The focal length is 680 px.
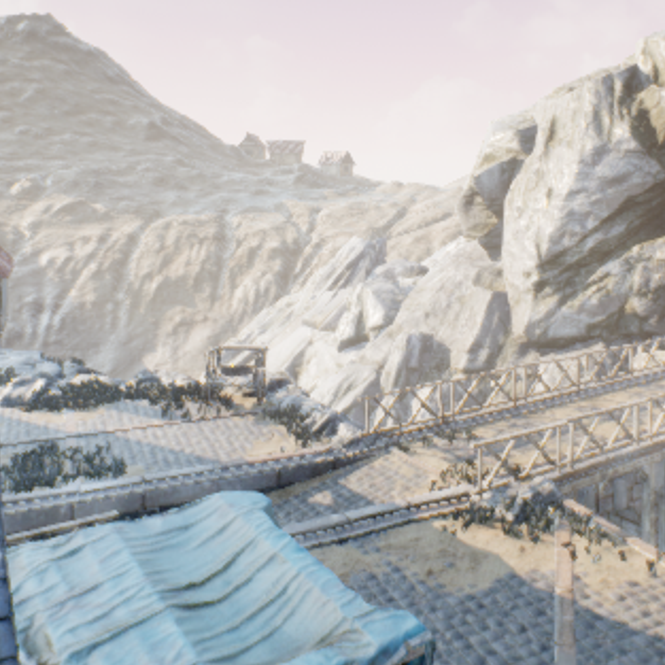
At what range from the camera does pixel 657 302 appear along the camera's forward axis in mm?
32076

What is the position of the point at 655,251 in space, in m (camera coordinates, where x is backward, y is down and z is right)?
(-31.63, -3.93, 15.41)

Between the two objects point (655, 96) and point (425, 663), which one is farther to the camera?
point (655, 96)

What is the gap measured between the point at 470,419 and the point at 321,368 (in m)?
27.8

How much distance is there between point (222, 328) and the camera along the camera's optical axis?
198 ft

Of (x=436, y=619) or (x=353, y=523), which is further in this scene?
(x=353, y=523)

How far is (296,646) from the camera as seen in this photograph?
19.6ft

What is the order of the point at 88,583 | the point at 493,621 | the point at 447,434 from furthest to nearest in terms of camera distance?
the point at 447,434, the point at 493,621, the point at 88,583

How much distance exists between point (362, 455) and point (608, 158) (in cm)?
2223

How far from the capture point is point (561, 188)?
34008 mm

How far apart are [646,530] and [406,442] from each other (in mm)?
6656

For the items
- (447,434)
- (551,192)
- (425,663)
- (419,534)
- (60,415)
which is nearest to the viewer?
(425,663)

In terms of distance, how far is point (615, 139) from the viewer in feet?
104

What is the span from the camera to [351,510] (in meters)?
15.0

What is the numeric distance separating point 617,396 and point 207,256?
5199cm

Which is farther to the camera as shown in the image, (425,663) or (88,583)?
(88,583)

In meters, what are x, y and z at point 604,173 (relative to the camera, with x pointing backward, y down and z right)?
(-32.36, -7.95, 13.55)

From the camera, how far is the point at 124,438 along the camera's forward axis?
19764 mm

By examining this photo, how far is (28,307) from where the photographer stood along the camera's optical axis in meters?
59.6

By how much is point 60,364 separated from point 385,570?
18.2 meters

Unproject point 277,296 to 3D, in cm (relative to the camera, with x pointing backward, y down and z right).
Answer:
(-6289, -369, -493)

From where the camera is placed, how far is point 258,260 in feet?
223

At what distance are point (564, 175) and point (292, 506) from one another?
81.3ft
